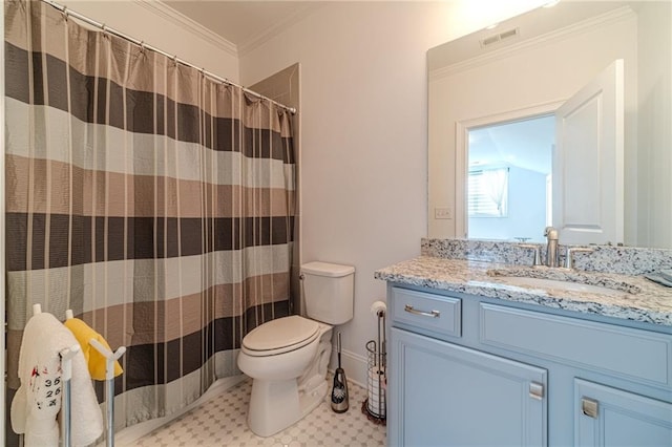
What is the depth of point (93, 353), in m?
0.758
